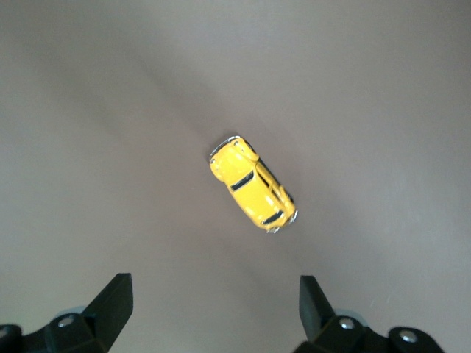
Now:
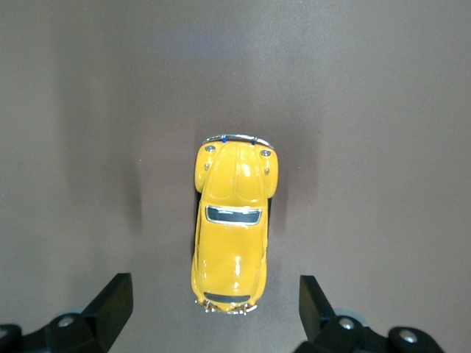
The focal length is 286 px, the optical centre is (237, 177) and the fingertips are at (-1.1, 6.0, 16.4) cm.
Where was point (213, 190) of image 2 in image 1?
[227, 177]
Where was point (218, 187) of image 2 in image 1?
[228, 174]
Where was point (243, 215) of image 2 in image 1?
[246, 178]
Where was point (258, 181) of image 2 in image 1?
[242, 158]
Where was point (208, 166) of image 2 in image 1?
[218, 168]
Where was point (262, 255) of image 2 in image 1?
[269, 188]
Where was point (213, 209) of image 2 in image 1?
[233, 185]
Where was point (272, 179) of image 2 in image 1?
[248, 152]
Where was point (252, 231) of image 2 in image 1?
[254, 181]
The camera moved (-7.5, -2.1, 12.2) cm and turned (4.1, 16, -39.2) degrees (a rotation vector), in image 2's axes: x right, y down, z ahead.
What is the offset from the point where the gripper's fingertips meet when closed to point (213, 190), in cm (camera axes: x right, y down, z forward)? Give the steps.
Same point in image 1: (227, 177)
Lens distortion: small
Without the rotation = (227, 177) rotated by (-4.1, -16, 39.2) degrees = (146, 163)
Disparity in x = 146 - 213 = -67 px
Pixels from centre = 146 - 237 = -91 px
Depth = (focal length * move right - pixels from centre * move ahead) / disparity = (286 * (-7.5) - (-91) * 12.2) / (-67) = (-2145 - (-1110.2)) / (-67) = -1034.8 / (-67) = 15.4 cm
Right of the camera = (x - centre x) * depth / focal length = (213 - 237) * 15.4 / 286 = -1.3 cm
Down from the camera = (y - centre y) * depth / focal length = (190 - 177) * 15.4 / 286 = 0.7 cm
Offset = (right, down, depth) - fingertips = (-1.3, 0.7, 15.4) - (-1.1, 6.0, 16.4) = (-0.2, -5.3, -1.0) cm
If I closed now, would that point be between the fingertips? no
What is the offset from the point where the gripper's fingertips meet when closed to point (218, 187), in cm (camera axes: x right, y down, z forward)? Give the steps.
Same point in image 1: (228, 174)
Lens distortion: small
Without the rotation = (228, 174) rotated by (-4.1, -16, 39.2) degrees = (149, 161)
Disparity in x = 149 - 218 = -69 px
Pixels from centre = 149 - 237 = -88 px
Depth = (focal length * move right - pixels from centre * move ahead) / disparity = (286 * (-7.5) - (-88) * 12.2) / (-69) = (-2145 - (-1073.6)) / (-69) = -1071.4 / (-69) = 15.5 cm
Right of the camera = (x - centre x) * depth / focal length = (218 - 237) * 15.5 / 286 = -1.0 cm
Down from the camera = (y - centre y) * depth / focal length = (187 - 177) * 15.5 / 286 = 0.5 cm
Offset = (right, down, depth) - fingertips = (-1.0, 0.5, 15.5) - (-1.1, 6.0, 16.4) = (0.1, -5.5, -0.9) cm
If I closed now, would that point be between the fingertips? no
